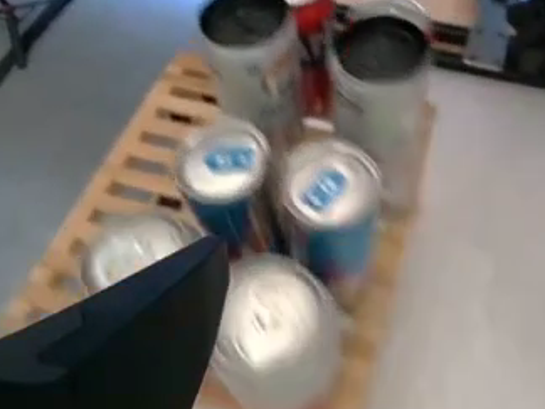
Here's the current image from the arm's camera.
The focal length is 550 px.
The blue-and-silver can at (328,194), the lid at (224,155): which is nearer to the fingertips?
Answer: the blue-and-silver can
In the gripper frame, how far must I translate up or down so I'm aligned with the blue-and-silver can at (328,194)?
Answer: 2.0 inches down
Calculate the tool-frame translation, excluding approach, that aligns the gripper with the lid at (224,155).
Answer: 3.1 inches left / 1.5 inches down
